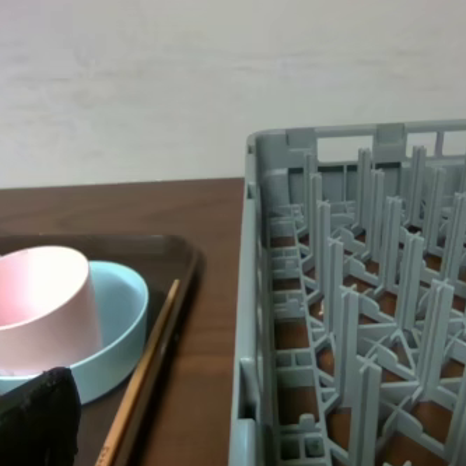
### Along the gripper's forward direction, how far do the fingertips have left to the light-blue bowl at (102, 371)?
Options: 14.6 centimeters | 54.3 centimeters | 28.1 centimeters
14.6 centimeters

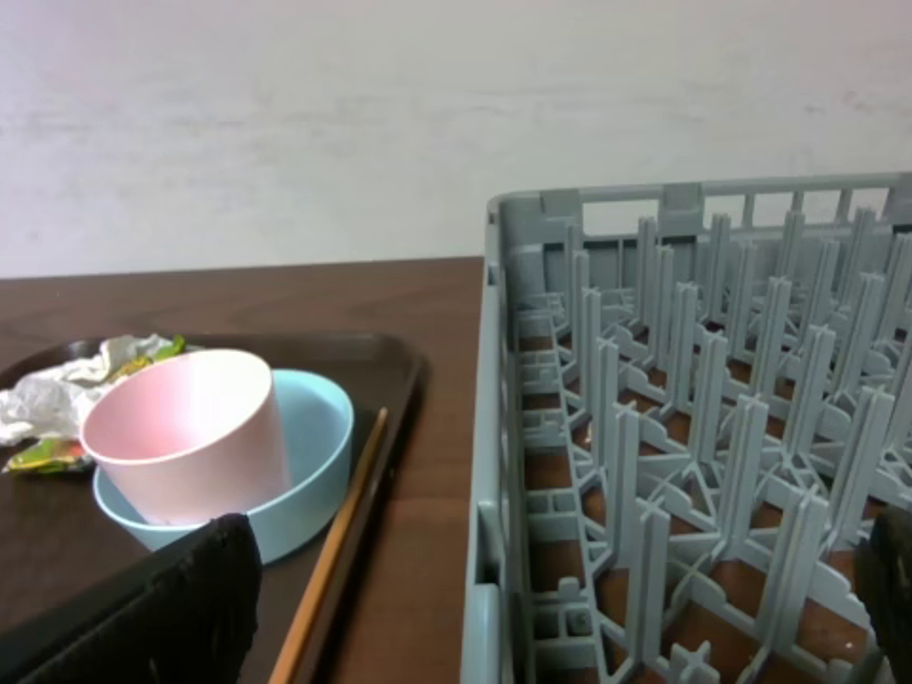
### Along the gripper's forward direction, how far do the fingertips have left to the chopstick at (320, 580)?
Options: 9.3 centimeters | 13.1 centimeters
13.1 centimeters

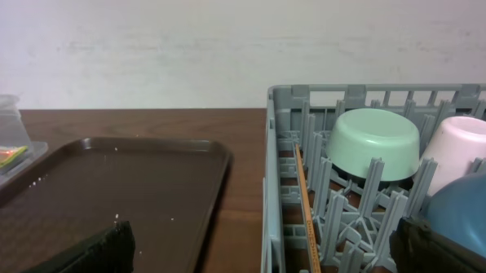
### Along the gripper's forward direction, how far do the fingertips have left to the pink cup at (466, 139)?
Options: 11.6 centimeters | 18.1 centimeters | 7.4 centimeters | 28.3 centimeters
18.1 centimeters

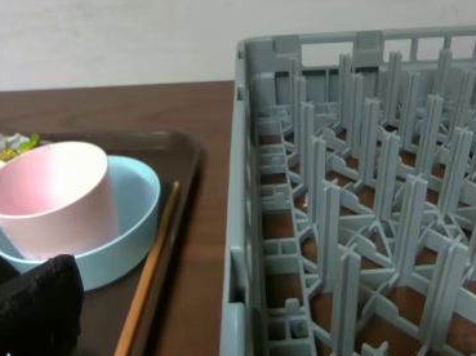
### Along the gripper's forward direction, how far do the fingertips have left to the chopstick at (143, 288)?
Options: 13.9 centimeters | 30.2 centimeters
13.9 centimeters

